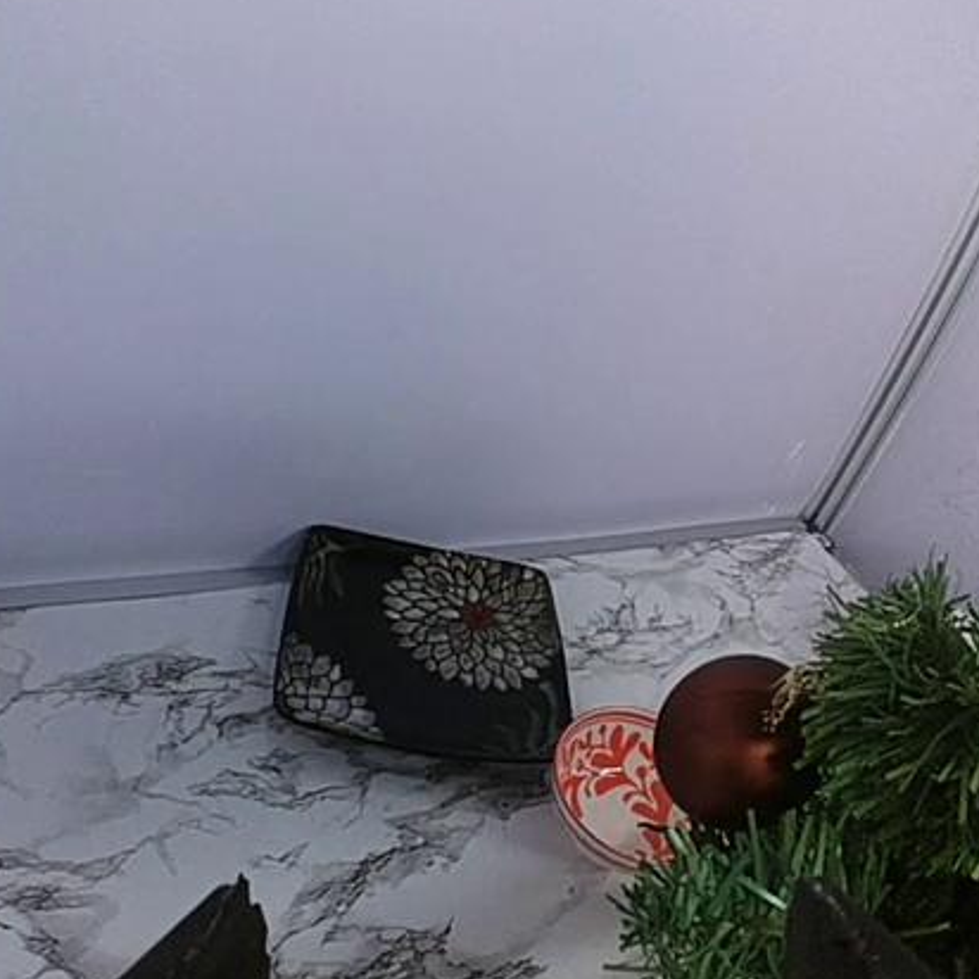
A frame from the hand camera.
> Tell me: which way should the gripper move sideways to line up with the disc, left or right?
Right.
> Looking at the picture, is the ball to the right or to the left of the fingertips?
Right.
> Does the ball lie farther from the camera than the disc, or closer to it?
Closer.
